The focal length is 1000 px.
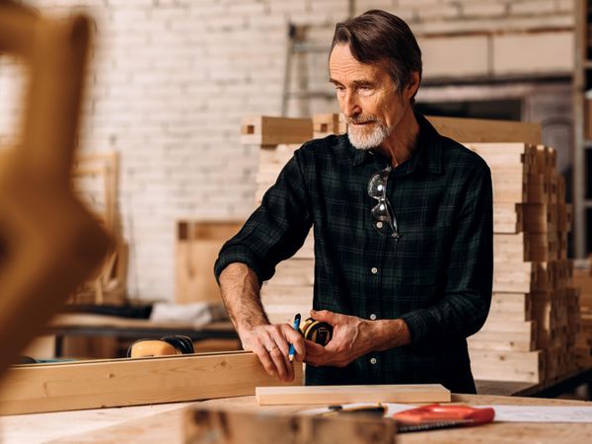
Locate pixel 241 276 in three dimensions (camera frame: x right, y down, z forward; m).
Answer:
(-0.15, 0.15, 2.66)

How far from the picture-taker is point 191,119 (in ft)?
28.2

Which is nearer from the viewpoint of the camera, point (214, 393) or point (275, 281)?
point (214, 393)

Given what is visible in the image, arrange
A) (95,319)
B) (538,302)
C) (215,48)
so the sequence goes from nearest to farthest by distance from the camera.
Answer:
(538,302)
(95,319)
(215,48)

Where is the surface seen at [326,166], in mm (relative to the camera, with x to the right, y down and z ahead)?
(86, -159, 2866)

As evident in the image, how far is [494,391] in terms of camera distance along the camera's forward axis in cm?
325

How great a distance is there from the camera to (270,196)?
2878mm

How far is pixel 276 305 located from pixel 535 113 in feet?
14.3

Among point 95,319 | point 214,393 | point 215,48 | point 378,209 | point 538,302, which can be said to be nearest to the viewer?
point 214,393

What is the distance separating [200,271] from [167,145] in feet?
4.25

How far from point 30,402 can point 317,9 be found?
658cm

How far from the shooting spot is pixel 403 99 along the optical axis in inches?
108

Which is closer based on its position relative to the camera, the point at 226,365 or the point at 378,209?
the point at 226,365

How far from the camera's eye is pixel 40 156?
1.96 ft

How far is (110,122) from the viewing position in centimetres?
888

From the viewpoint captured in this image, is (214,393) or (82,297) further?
(82,297)

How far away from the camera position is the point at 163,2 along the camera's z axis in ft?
28.5

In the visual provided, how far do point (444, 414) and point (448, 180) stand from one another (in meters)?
1.09

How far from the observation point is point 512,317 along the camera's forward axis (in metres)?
3.69

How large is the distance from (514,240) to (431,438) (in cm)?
216

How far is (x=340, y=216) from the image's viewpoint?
2824 mm

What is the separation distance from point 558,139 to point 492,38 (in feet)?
3.04

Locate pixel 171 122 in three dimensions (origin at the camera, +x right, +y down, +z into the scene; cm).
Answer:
(-108, -86, 866)
